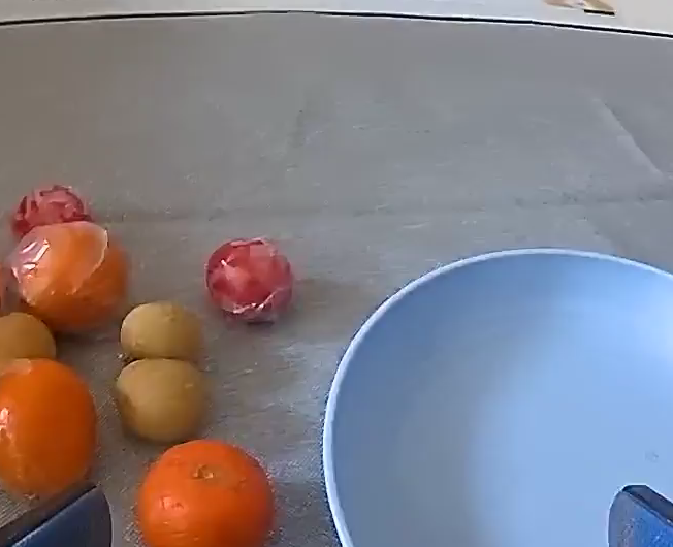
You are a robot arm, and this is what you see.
Input: delta depth the surface at x=652, y=187 vs the surface at x=4, y=336?
Output: 0.153 m
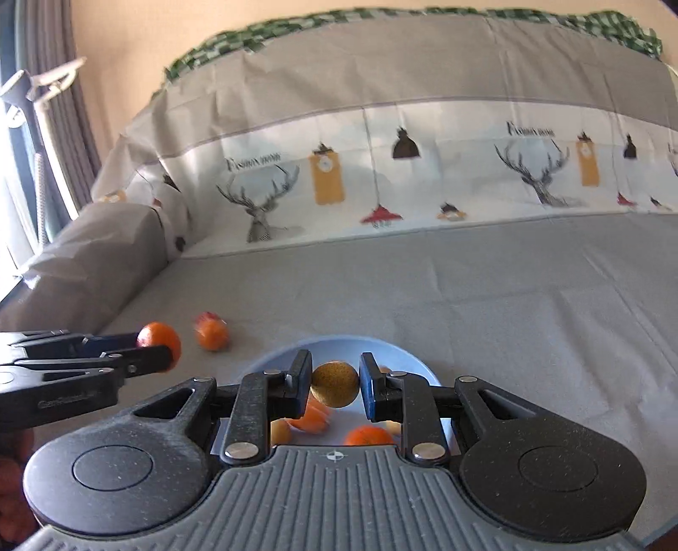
Input: delta depth the surface at x=316, y=188 vs the surface at x=119, y=246?
Output: 0.192 m
